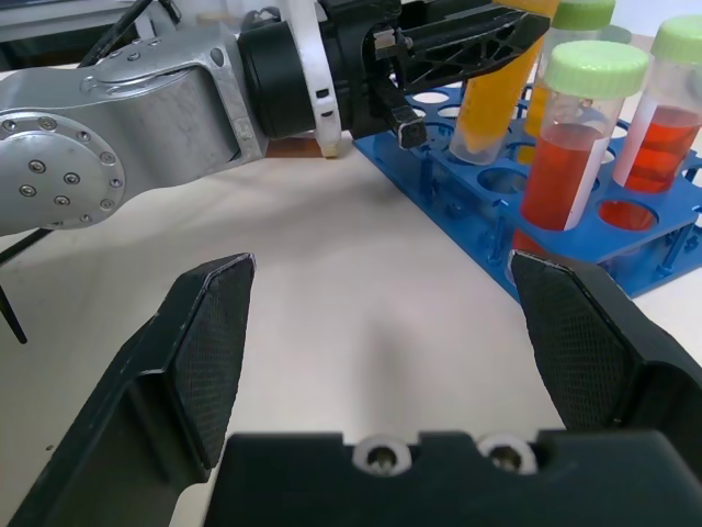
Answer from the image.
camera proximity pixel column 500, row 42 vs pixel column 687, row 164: Pixel column 500, row 42.
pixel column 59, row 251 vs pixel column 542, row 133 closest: Pixel column 542, row 133.
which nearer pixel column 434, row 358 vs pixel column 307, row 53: Pixel column 307, row 53.
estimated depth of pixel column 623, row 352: 6.4 centimeters.
